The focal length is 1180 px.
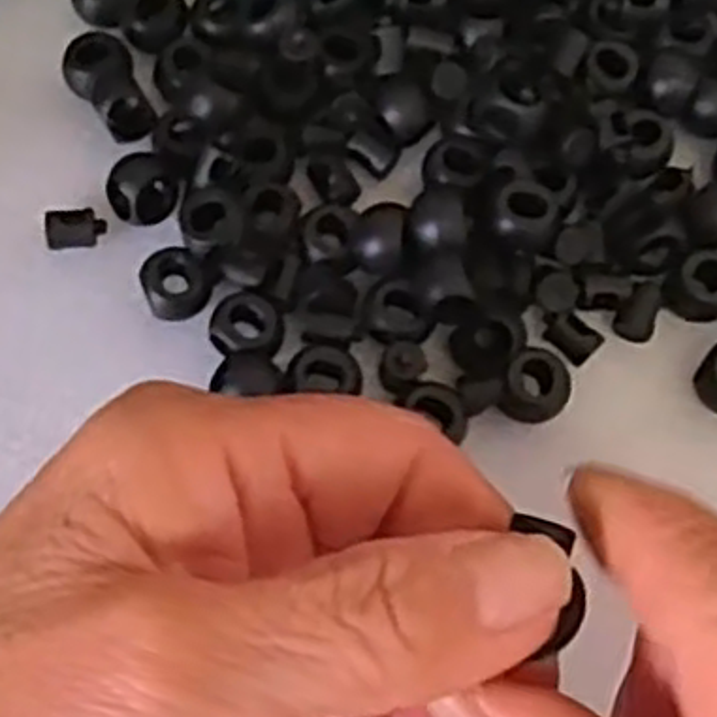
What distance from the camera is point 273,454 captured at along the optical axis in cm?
18.1

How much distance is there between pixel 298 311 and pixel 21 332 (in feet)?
0.244

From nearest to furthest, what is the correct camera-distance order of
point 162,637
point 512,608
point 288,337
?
point 162,637 < point 512,608 < point 288,337

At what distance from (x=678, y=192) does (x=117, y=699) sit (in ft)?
0.770

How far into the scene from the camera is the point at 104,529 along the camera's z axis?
166 millimetres

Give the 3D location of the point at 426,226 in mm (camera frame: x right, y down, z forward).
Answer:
(17, -33, 301)

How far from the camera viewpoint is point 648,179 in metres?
0.333

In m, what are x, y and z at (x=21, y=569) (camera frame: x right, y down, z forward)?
(-0.048, 0.030, 0.163)

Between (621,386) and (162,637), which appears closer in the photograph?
(162,637)

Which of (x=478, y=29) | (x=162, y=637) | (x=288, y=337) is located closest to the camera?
(x=162, y=637)

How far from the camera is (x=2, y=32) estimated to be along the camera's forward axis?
340 mm

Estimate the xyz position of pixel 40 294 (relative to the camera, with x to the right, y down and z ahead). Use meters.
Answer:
(-0.086, -0.017, 0.312)

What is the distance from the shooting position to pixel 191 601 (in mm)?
154

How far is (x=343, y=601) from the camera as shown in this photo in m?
0.160

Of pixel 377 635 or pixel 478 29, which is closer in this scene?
pixel 377 635

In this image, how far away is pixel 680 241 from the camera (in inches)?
12.48

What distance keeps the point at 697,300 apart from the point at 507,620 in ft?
0.568

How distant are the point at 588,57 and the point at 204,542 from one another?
0.217 m

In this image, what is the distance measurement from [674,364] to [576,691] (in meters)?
0.142

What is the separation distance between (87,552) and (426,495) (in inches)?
2.30

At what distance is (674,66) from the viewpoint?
336 millimetres

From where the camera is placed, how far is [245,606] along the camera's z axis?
156 mm

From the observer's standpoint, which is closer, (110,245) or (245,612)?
(245,612)
